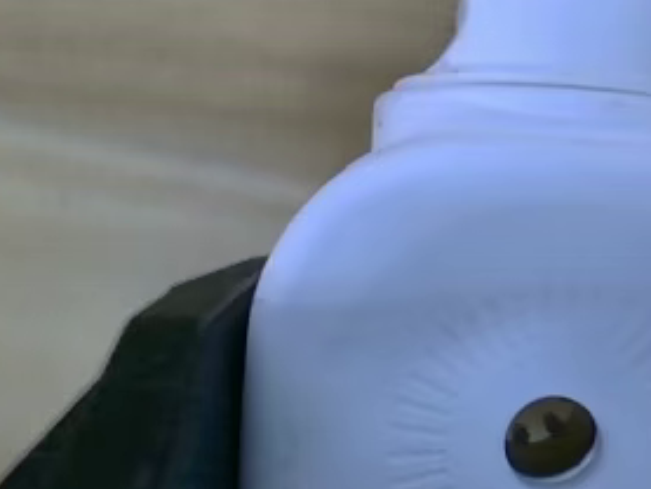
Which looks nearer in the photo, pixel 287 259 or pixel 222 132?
pixel 287 259

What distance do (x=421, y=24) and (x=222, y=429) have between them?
58mm

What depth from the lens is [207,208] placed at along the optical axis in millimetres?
123

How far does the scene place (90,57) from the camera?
121mm

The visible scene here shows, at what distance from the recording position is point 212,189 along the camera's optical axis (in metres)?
0.12

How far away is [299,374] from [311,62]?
0.05 m

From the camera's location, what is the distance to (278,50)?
0.383 ft

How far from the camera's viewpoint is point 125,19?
0.391 ft

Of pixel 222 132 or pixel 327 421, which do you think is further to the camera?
pixel 222 132

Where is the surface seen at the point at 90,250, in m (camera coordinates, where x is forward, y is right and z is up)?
(0.127, -0.030, -0.001)

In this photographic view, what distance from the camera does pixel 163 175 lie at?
0.404 ft

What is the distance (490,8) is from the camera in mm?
80

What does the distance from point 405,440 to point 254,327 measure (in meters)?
0.02

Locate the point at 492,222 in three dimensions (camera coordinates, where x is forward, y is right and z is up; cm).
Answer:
(7.6, 1.4, 0.2)

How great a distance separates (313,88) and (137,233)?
3.0 cm

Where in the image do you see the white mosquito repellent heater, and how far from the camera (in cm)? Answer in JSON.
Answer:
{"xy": [553, 445], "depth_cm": 8.0}

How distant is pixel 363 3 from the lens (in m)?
0.11
